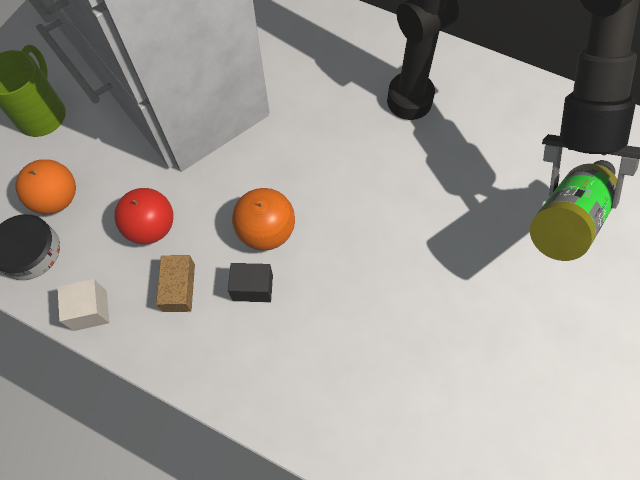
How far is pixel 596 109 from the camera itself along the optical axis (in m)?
0.60

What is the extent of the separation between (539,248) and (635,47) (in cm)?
50.0

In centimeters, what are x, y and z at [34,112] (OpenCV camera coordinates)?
(-40.5, -18.1, 84.7)

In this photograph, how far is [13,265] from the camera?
0.77 m

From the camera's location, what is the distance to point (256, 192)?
0.77 meters

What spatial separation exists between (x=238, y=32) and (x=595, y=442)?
0.65 metres

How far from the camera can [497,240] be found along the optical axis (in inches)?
32.11

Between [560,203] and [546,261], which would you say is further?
[546,261]

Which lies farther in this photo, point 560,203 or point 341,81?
point 341,81

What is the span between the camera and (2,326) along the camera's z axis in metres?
1.52

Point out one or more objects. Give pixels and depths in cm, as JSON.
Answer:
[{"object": "can", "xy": [27, 247], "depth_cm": 78.2}, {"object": "block", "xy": [250, 282], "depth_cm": 74.9}]

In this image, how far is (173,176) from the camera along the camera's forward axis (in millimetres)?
862

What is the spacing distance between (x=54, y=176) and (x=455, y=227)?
0.55 metres

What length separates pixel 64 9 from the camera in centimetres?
76.3

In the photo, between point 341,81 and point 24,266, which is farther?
point 341,81

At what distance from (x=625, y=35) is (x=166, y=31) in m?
0.47

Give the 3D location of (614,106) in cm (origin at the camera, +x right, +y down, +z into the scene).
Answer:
(29.6, -13.4, 59.9)

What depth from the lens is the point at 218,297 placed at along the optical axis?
788 millimetres
